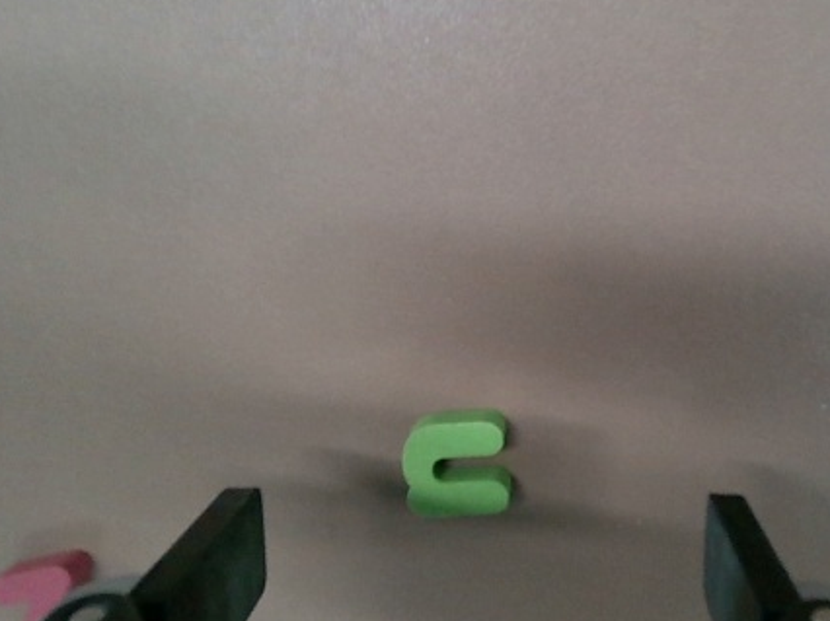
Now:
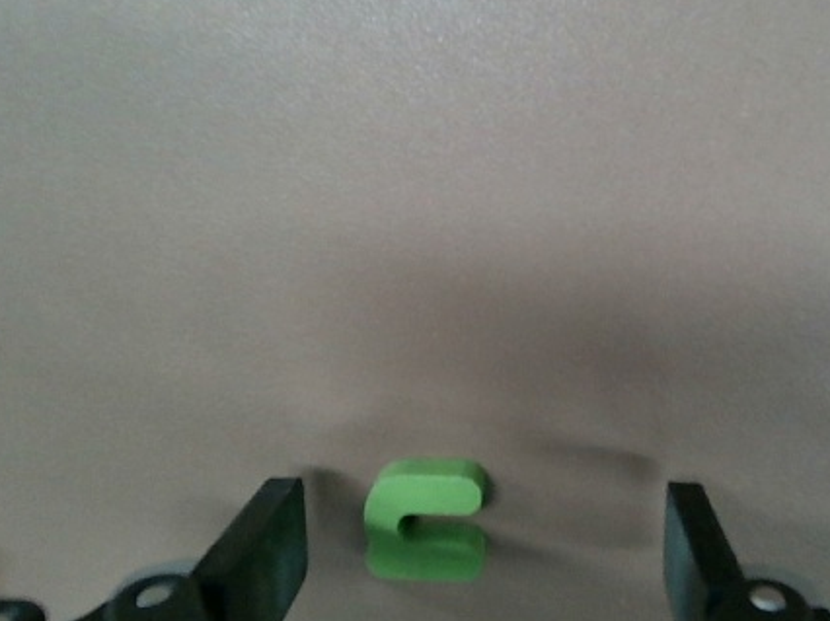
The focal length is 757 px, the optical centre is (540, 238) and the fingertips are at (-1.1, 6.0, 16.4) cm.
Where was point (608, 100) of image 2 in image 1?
[580, 79]
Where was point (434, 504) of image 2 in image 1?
[463, 449]
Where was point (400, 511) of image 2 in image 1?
[432, 456]
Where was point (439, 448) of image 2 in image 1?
[463, 400]
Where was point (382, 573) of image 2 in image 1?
[422, 511]
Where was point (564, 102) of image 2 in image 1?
[540, 83]
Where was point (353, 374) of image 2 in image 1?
[382, 341]
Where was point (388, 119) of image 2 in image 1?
[389, 115]
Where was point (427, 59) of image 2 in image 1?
[417, 58]
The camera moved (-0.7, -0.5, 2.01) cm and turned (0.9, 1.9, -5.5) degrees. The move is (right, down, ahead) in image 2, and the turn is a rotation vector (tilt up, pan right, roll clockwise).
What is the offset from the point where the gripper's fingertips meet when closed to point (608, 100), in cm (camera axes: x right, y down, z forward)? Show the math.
Match in image 1: (580, 79)
Lens distortion: small
Without the rotation = (580, 79) rotated by (-0.9, -1.9, 5.5) degrees = (569, 95)
Disparity in x = 569 - 608 = -39 px
Pixels from centre = 569 - 540 = 29 px
Depth = (focal length * move right - pixels from centre * move ahead) / disparity = (757 * (-0.7) - 29 * 2.01) / (-39) = (-529.9 - 58.29) / (-39) = -588.19 / (-39) = 15.1 cm
Right of the camera = (x - centre x) * depth / focal length = (608 - 540) * 15.1 / 757 = 1.4 cm
Down from the camera = (y - centre y) * depth / focal length = (100 - 238) * 15.1 / 757 = -2.8 cm
Offset = (right, down, depth) - fingertips = (1.4, -2.8, 15.1) - (-1.1, 6.0, 16.4) = (2.5, -8.8, -1.3) cm
Between the fingers? no
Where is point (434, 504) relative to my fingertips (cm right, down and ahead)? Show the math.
Match in image 1: (463, 449)
Lens distortion: small
Without the rotation = (463, 449) rotated by (-0.9, -1.9, 5.5) degrees = (417, 453)
Disparity in y = 453 - 504 = -51 px
Pixels from centre = 453 - 238 = 215 px
Depth = (focal length * move down - pixels from centre * move ahead) / disparity = (757 * (-0.5) - 215 * 2.01) / (-51) = (-378.5 - 432.15) / (-51) = -810.65 / (-51) = 15.9 cm
Right of the camera = (x - centre x) * depth / focal length = (434 - 540) * 15.9 / 757 = -2.2 cm
Down from the camera = (y - centre y) * depth / focal length = (504 - 238) * 15.9 / 757 = 5.6 cm
Offset = (right, down, depth) - fingertips = (-2.2, 5.6, 15.9) - (-1.1, 6.0, 16.4) = (-1.1, -0.4, -0.5) cm
Between the fingers? yes
